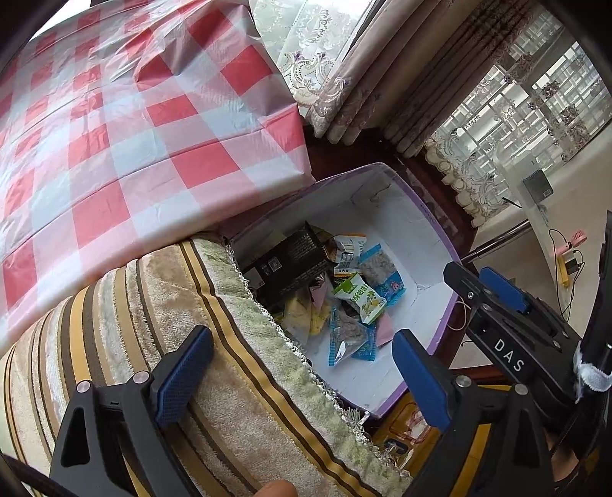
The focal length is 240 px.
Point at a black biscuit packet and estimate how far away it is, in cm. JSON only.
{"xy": [298, 259], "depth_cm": 27.5}
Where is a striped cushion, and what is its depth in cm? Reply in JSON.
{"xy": [258, 421], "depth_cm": 8.9}
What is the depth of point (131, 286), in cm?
11.1
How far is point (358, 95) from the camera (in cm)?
83.4
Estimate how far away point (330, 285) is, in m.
0.361
